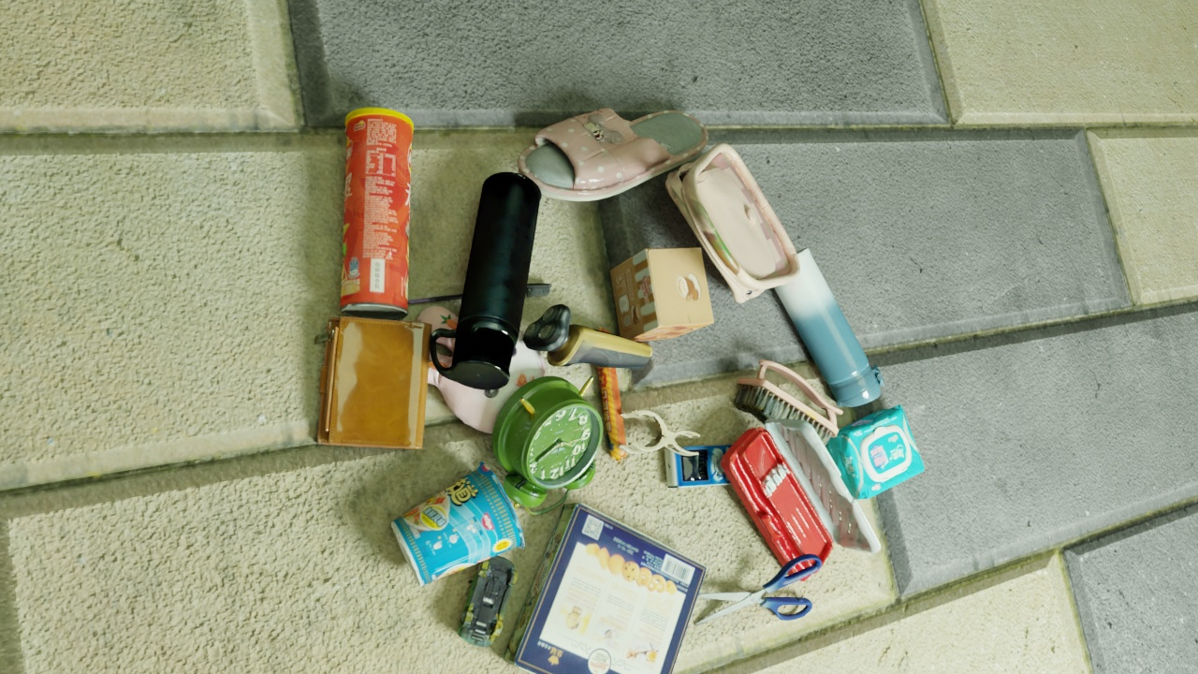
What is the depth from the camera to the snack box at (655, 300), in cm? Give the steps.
Opposite edges: (613, 294), (709, 295)
Physical size across the line of sight ≈ 11.5 cm
Size in the image = √((709 − 613)² + (295 − 294)²) = 96 px
Focal length ≈ 860 px
Depth = focal length × physical size ÷ size in the image = 860 × 11.5 ÷ 96 = 103.0 cm
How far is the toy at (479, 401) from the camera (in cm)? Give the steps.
Opposite edges: (419, 314), (510, 396)
Physical size across the line of sight ≈ 13.2 cm
Size in the image = √((510 − 419)² + (396 − 314)²) = 122 px
Depth = focal length × physical size ÷ size in the image = 860 × 13.2 ÷ 122 = 93.0 cm
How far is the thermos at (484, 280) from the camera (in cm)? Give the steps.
Opposite edges: (513, 172), (463, 385)
Physical size across the line of sight ≈ 23.3 cm
Size in the image = √((513 − 463)² + (385 − 172)²) = 219 px
Depth = focal length × physical size ÷ size in the image = 860 × 23.3 ÷ 219 = 91.5 cm
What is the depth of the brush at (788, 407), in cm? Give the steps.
Opposite edges: (738, 380), (838, 432)
Physical size across the line of sight ≈ 14.3 cm
Size in the image = √((838 − 738)² + (432 − 380)²) = 113 px
Depth = focal length × physical size ÷ size in the image = 860 × 14.3 ÷ 113 = 108.8 cm
